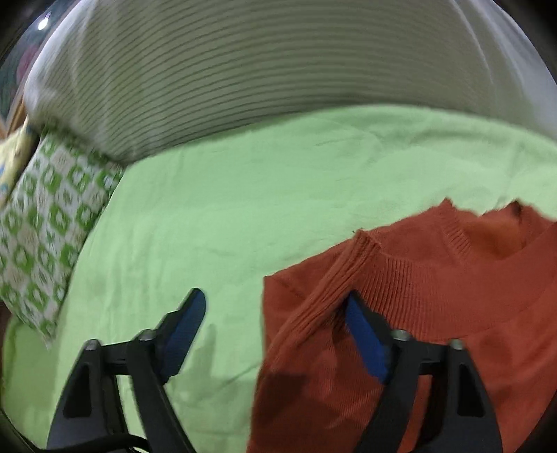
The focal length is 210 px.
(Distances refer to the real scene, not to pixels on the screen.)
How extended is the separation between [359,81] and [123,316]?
0.319 metres

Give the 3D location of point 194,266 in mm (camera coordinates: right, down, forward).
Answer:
(-68, 29, 170)

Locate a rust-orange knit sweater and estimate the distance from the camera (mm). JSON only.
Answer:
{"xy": [435, 300], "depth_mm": 105}

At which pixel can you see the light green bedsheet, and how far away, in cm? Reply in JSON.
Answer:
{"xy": [244, 195], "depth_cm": 19.5}

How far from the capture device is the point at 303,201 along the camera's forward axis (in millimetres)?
179

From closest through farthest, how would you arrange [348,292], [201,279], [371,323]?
[371,323], [348,292], [201,279]

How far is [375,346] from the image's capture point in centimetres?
6.8

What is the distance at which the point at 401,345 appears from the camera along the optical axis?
60 millimetres

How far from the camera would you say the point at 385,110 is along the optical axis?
165 mm

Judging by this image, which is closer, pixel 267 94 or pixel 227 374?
pixel 227 374

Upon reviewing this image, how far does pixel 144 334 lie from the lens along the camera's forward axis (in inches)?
2.55

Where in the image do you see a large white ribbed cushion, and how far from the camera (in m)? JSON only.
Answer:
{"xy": [261, 66], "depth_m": 0.166}

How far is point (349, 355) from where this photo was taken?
11.0 cm

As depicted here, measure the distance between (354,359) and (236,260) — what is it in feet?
0.371

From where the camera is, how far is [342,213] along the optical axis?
0.543ft

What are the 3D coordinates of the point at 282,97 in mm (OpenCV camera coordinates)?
(8, -143, 193)

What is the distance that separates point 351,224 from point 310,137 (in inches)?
4.32

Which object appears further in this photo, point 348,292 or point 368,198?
point 368,198

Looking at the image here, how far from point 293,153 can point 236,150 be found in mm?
64

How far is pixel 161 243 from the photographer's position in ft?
0.622

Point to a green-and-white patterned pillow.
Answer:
(45, 223)
